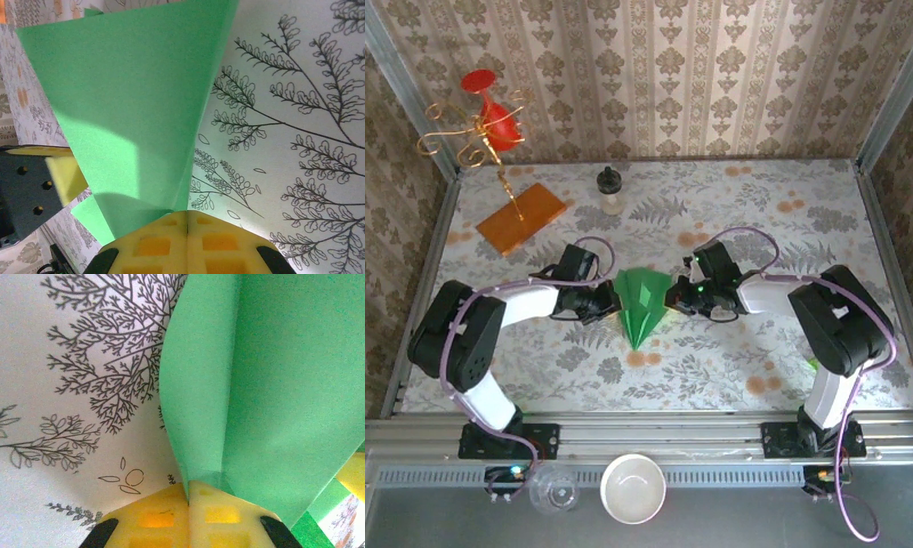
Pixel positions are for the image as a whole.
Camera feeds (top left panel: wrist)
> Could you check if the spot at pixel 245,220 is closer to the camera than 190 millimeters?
yep
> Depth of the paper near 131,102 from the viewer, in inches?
3.4 inches
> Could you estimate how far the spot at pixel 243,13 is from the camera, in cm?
7.8 centimeters
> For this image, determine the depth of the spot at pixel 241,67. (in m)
0.083 meters
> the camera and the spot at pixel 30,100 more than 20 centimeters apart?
yep
